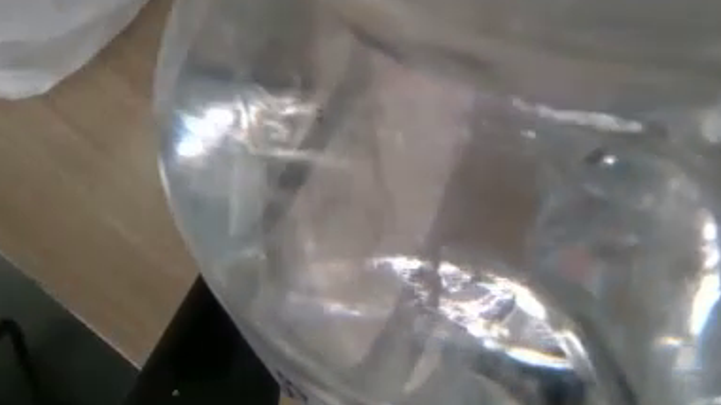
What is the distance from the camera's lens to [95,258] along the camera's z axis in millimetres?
401

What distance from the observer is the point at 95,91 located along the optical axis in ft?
1.424

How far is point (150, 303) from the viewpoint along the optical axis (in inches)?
15.72

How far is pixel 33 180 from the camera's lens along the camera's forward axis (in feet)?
1.341

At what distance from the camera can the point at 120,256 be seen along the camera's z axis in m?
0.404

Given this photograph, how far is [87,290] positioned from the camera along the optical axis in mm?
395
